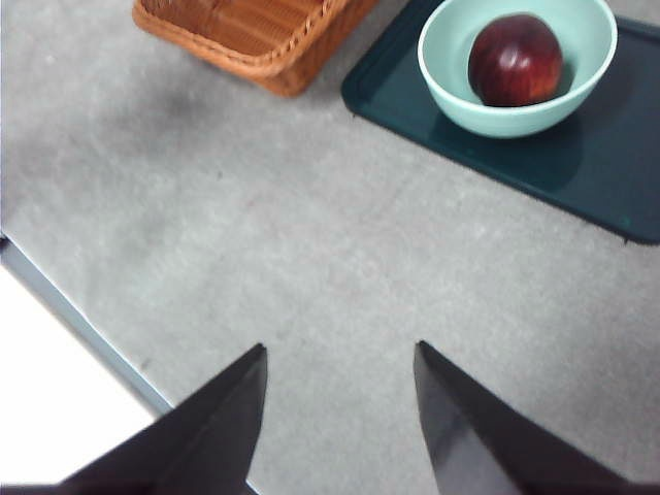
[request] If I slice the image with a vertical cut through the gripper, which piece, right or left, would contain the plum?
[reply] right
[request] If the camera image were mistakenly flipped horizontally, would the plum appear to the left or right of the gripper?
[reply] left
